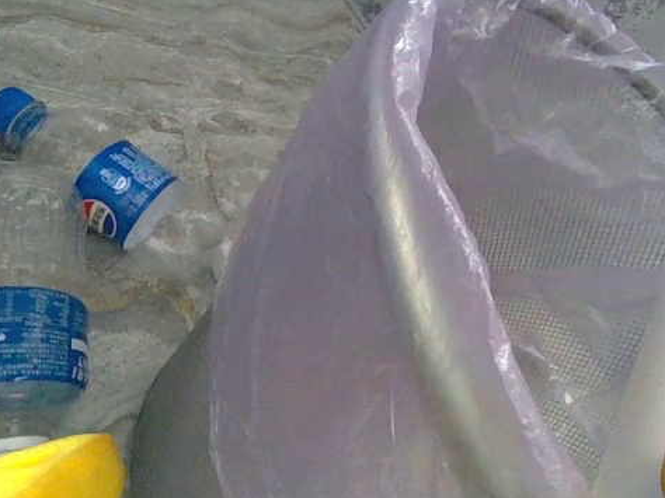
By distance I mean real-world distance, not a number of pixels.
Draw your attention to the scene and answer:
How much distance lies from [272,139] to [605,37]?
31.9 centimetres

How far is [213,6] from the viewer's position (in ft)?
1.80

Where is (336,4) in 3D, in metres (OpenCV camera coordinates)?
(0.005, -0.299, 0.677)

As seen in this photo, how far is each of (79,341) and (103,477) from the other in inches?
8.26

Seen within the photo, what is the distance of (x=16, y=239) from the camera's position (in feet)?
0.94

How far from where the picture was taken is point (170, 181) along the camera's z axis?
1.150ft

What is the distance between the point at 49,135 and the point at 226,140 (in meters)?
0.14

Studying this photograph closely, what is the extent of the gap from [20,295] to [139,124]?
0.20 metres

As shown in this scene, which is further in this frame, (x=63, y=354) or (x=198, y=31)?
(x=198, y=31)

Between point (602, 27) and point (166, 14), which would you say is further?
point (166, 14)

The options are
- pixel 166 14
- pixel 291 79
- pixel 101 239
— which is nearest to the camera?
pixel 101 239

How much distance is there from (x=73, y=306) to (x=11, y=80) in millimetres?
201

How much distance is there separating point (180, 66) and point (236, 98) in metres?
0.05

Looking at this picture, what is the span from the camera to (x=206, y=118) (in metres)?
0.47

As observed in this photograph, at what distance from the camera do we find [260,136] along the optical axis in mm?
497

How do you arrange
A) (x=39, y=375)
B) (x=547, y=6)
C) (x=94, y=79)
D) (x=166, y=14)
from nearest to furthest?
(x=547, y=6), (x=39, y=375), (x=94, y=79), (x=166, y=14)

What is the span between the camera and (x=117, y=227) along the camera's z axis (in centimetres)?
34.2

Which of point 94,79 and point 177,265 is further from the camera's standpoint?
point 94,79

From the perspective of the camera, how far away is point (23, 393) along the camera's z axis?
259mm

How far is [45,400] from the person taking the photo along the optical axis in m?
0.27

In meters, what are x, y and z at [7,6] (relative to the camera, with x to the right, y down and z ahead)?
(-0.237, -0.178, 0.424)

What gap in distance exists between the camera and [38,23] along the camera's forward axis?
431 millimetres

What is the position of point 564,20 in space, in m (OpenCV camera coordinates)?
(0.099, -0.098, 0.228)
